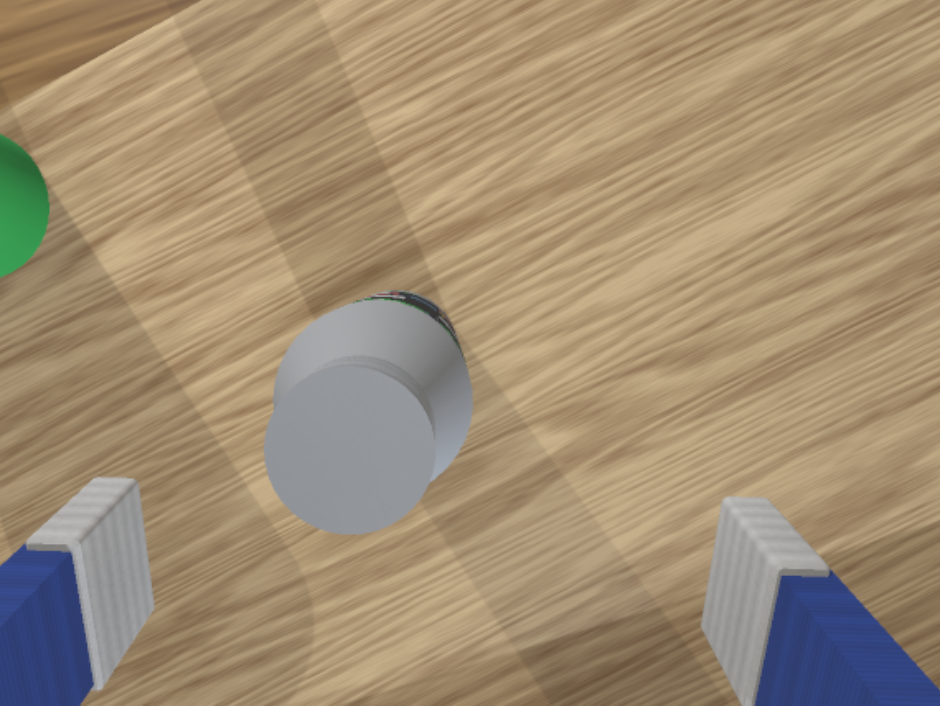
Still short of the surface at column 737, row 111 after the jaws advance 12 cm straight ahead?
Yes
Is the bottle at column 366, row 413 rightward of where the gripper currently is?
No
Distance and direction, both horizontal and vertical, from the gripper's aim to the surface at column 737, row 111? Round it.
Right by 11 cm and up by 7 cm
